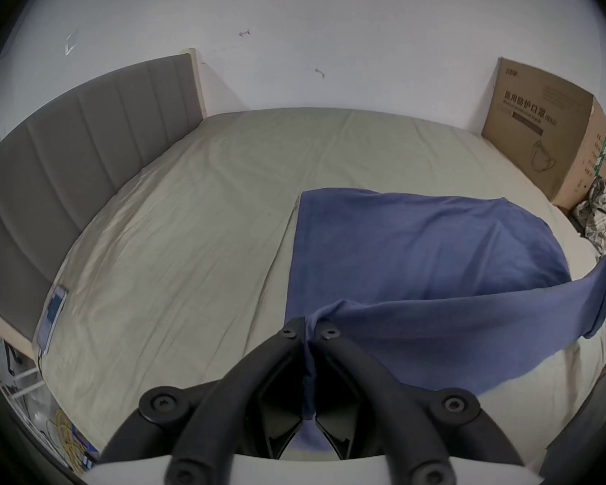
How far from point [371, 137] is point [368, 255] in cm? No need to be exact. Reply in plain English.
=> That's roughly 44 centimeters.
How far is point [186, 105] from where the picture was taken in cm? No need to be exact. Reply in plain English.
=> About 67 centimeters from the camera.
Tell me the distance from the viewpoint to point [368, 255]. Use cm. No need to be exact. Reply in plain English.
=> The depth is 27 centimeters.
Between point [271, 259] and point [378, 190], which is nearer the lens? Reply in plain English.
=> Closer: point [271, 259]
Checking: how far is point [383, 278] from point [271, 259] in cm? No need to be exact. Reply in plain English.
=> Straight line: 15 centimeters.
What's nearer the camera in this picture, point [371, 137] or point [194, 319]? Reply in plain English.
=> It looks like point [194, 319] is nearer.
